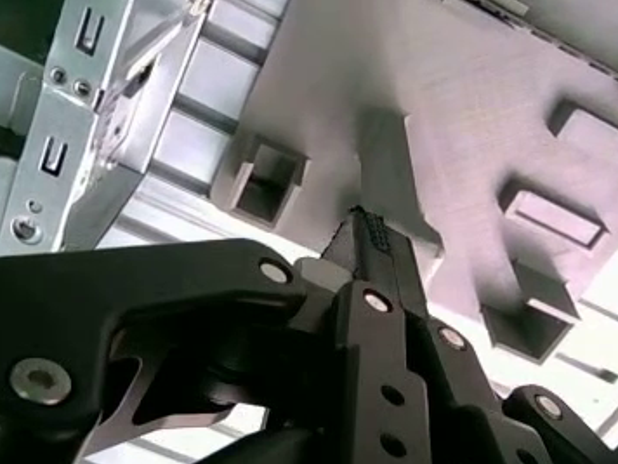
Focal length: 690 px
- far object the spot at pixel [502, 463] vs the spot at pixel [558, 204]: The spot at pixel [558, 204]
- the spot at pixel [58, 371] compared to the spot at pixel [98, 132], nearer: The spot at pixel [58, 371]
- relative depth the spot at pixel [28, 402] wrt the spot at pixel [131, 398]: -3 cm
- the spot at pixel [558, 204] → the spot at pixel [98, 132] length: 25 cm
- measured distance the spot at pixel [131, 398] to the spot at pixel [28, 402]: 3 cm
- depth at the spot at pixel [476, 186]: 37 cm
